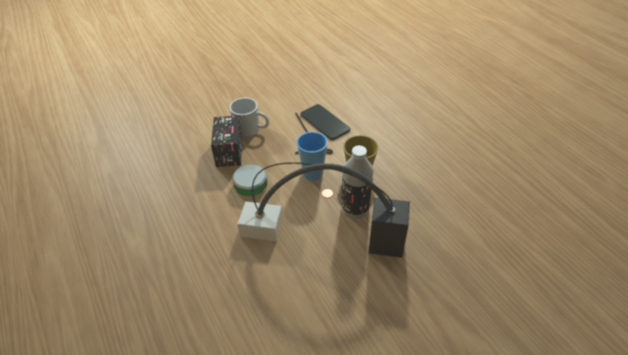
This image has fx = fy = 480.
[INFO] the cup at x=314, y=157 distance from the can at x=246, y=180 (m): 0.18
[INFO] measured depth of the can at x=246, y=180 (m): 1.19
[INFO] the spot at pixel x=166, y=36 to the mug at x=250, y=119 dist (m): 0.67
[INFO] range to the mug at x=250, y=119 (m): 1.32
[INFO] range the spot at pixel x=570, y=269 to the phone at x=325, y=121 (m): 0.72
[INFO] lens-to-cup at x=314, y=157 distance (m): 1.16
